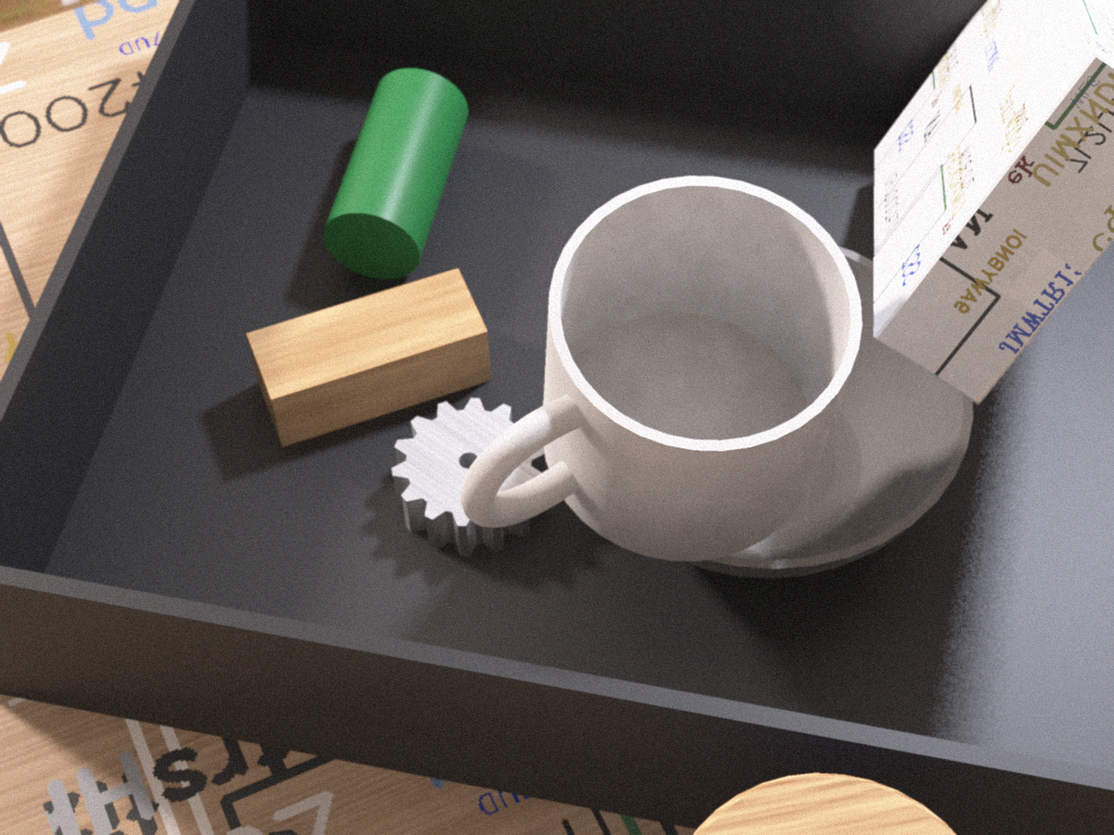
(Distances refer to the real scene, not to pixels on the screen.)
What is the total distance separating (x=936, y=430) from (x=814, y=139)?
15.8 centimetres

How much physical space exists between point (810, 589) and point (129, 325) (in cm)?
25.0

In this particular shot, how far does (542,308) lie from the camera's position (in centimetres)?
71.5

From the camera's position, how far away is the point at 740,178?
74.9 cm

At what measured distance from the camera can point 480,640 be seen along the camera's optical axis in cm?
63.8

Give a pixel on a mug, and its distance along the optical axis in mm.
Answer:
[684, 358], 628 mm

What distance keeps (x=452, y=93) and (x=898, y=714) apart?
0.280 meters

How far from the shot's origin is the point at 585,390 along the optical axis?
21.20 inches

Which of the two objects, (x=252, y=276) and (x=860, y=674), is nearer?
(x=860, y=674)

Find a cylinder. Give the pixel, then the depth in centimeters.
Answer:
(396,174), 70.7 centimeters

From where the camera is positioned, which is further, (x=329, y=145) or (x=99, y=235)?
(x=329, y=145)

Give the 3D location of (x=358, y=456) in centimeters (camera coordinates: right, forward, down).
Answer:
(-6.7, 68.0, 1.3)

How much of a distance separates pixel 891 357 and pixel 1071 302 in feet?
0.275

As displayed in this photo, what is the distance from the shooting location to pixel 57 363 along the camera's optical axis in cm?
63.8

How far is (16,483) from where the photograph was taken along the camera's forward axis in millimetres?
622

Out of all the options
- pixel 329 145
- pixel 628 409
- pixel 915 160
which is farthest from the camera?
pixel 329 145

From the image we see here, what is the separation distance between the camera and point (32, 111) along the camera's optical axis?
78.1 centimetres

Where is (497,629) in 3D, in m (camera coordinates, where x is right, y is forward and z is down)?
(-0.019, 0.640, 0.067)

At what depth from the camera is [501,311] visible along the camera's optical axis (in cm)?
71.5
